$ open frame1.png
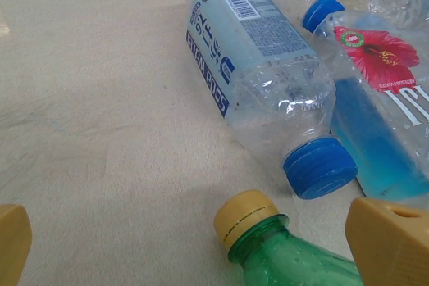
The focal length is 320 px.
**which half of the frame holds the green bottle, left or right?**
right

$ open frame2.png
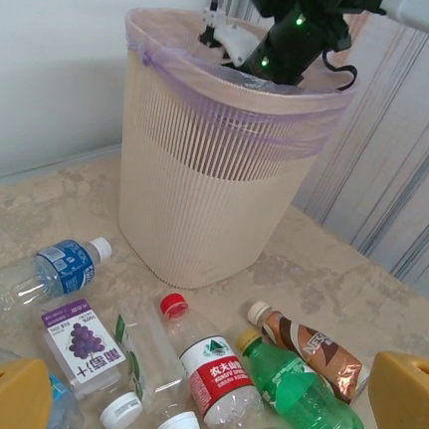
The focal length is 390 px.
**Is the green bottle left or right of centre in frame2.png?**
right

